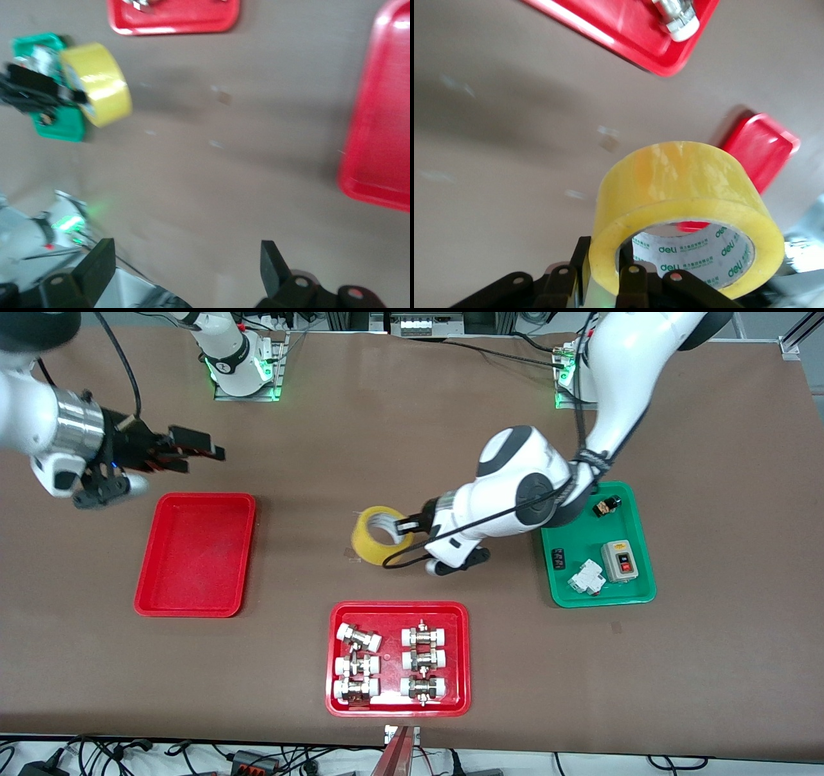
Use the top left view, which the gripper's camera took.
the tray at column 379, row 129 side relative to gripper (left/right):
right
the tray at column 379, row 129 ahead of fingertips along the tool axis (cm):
27.2
